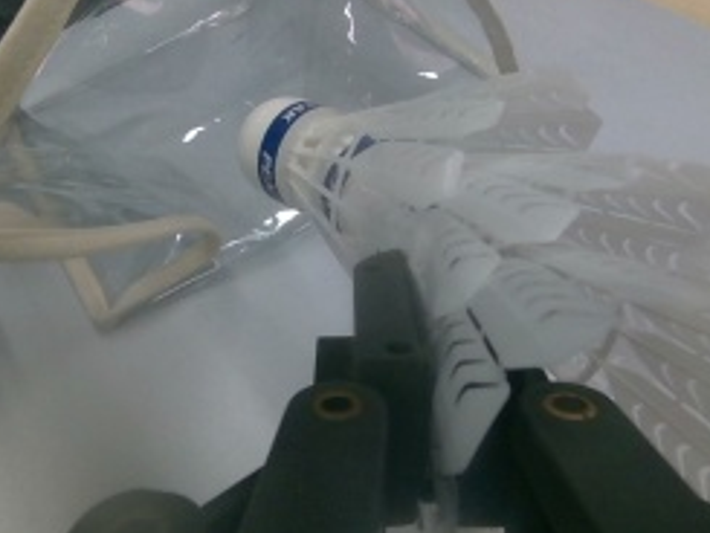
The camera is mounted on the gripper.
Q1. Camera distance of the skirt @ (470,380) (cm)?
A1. approx. 7.6 centimetres

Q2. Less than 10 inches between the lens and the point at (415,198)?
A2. yes

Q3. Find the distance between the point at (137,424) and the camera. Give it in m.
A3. approx. 0.261 metres

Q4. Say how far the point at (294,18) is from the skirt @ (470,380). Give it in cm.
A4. approx. 38.6 centimetres

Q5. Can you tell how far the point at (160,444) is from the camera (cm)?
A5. approx. 25.4 centimetres

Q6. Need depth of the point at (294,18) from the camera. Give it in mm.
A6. approx. 415 millimetres

